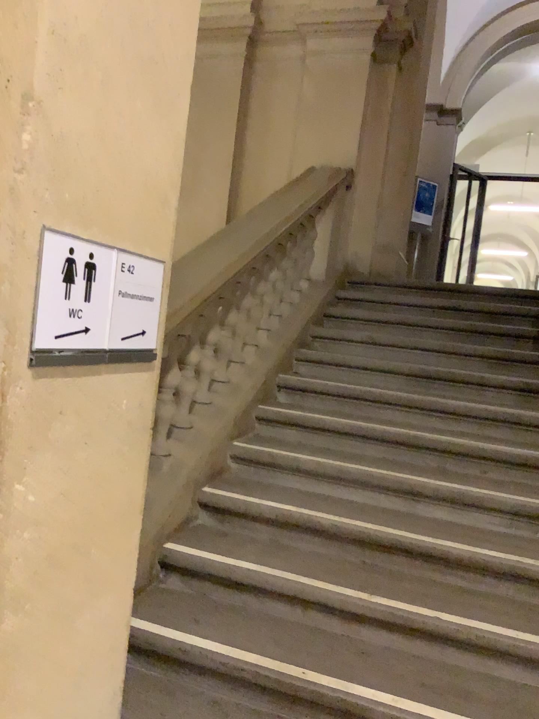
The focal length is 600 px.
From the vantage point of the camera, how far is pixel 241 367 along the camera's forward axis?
340cm

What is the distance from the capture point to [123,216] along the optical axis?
1.26m

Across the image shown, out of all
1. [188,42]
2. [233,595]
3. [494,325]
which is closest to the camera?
[188,42]

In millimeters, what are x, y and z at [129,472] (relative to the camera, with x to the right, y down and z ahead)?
(-338, 273, 1436)

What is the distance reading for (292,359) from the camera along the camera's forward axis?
12.8 feet

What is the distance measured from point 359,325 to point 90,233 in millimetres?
3286

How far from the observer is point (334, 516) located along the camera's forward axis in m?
2.55

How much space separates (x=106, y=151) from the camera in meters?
1.18

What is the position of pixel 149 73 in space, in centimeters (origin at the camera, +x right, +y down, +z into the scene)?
(-26, -61, 129)

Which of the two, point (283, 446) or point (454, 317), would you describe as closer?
point (283, 446)

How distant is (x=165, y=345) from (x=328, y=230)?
2.67 meters

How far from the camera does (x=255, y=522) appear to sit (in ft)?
8.66

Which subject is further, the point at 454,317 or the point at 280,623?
the point at 454,317

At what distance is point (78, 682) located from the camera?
4.40 feet

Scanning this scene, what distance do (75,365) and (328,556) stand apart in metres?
1.62

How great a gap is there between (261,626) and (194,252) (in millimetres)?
1722

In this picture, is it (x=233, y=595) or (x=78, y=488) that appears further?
(x=233, y=595)

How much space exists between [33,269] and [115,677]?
3.48ft

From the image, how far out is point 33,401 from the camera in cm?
108

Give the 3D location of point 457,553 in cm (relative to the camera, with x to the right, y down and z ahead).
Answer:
(74, 78, 238)

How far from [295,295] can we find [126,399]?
114 inches

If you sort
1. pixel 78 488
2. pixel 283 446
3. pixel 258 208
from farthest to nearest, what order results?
pixel 258 208
pixel 283 446
pixel 78 488

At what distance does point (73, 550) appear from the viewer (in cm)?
125
